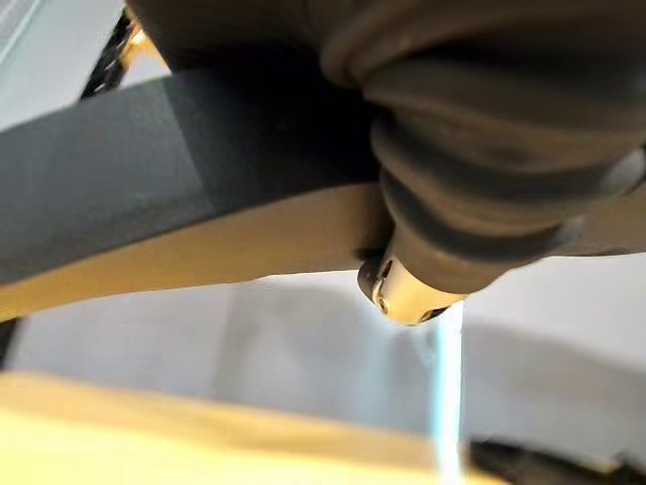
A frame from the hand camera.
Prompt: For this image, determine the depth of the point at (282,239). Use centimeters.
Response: around 8.5 cm

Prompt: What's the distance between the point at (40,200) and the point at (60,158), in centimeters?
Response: around 1.1 cm

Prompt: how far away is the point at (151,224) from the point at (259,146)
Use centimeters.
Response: around 3.0 cm

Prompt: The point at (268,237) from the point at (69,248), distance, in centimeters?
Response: around 4.5 cm

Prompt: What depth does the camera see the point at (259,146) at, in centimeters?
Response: around 6.6 cm

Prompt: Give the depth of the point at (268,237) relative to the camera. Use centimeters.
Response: around 8.2 cm

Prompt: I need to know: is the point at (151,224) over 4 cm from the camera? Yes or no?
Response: yes

